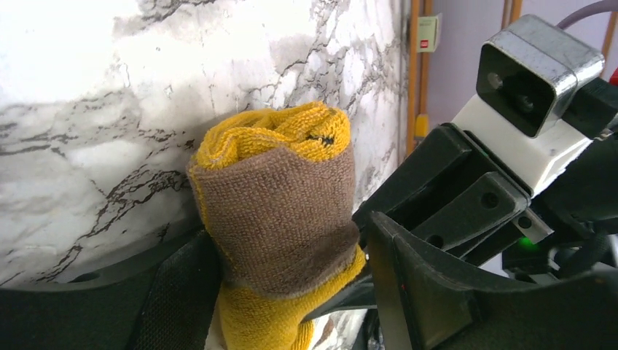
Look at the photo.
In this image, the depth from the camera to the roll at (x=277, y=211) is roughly 11 centimetres.
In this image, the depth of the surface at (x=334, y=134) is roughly 11 centimetres.
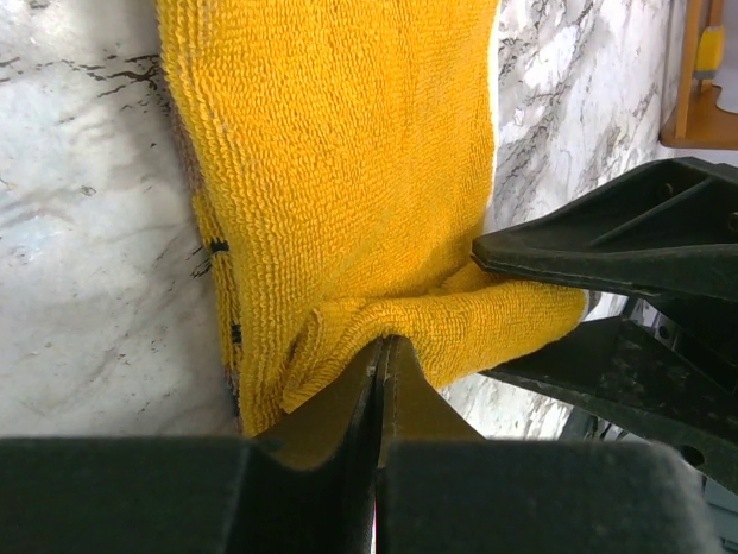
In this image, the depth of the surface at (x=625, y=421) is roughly 17 centimetres.
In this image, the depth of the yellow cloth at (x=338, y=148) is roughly 12 centimetres.
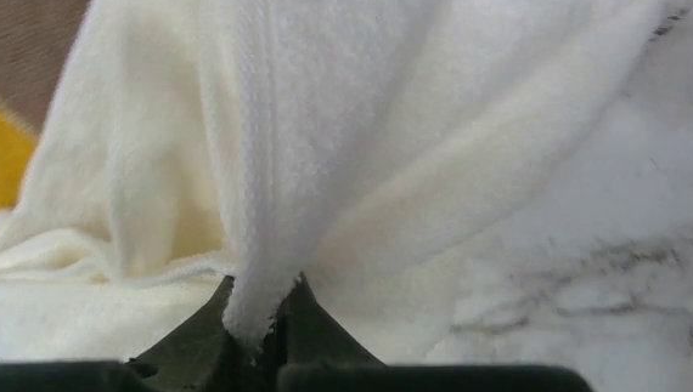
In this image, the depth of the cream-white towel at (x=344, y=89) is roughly 13 centimetres.
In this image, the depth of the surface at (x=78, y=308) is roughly 21 centimetres.
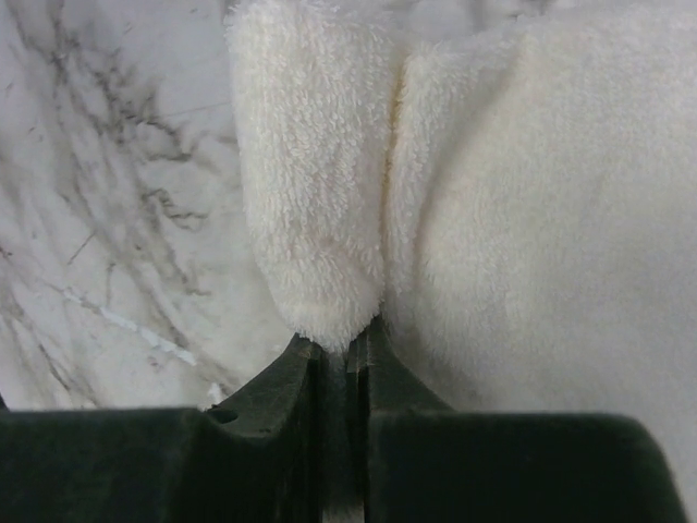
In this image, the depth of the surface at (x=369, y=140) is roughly 12 centimetres.
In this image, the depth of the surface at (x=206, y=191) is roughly 19 centimetres.
